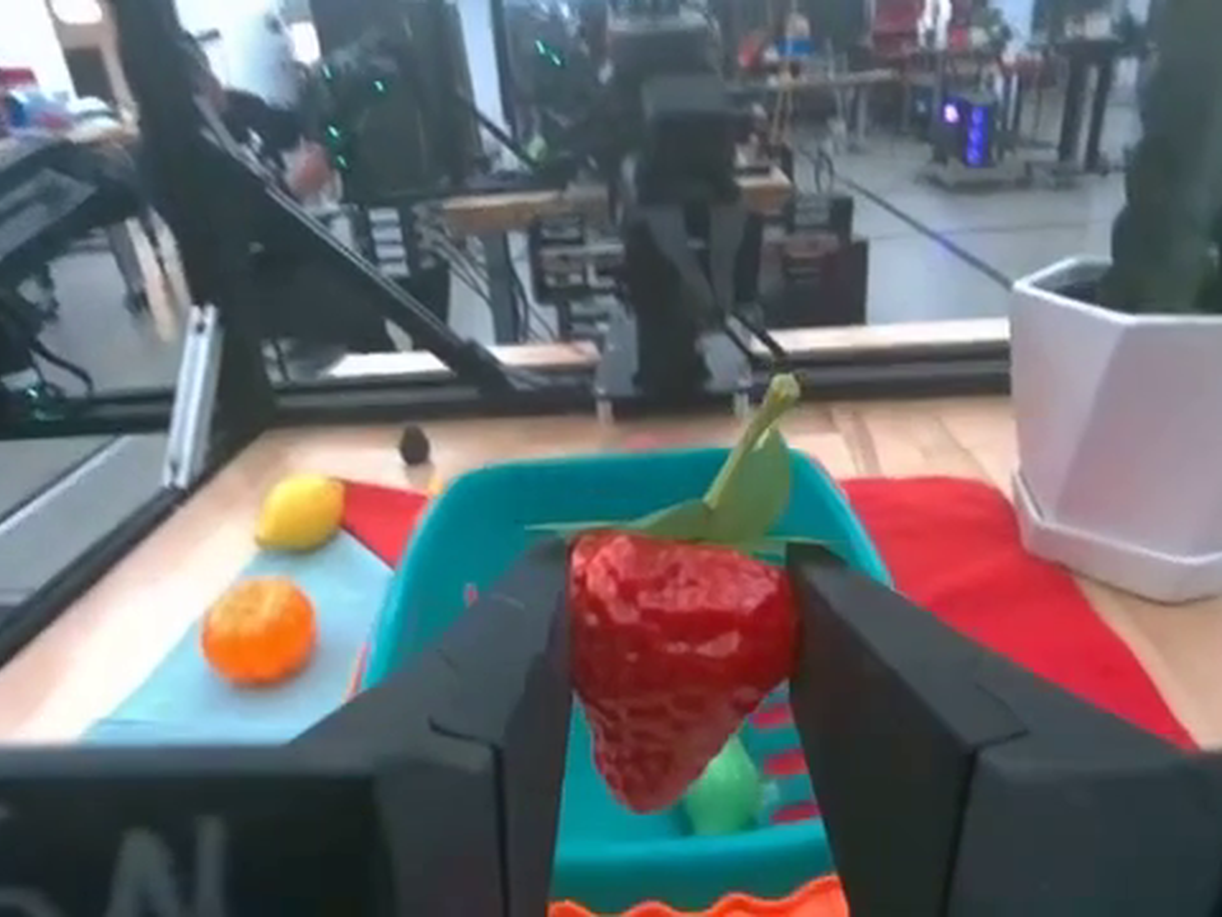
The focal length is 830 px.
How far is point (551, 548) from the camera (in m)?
0.10
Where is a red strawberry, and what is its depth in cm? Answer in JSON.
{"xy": [683, 612], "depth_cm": 9.5}
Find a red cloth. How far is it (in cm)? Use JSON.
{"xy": [943, 526], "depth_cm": 46.8}
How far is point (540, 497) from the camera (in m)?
0.39
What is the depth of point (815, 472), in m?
0.33
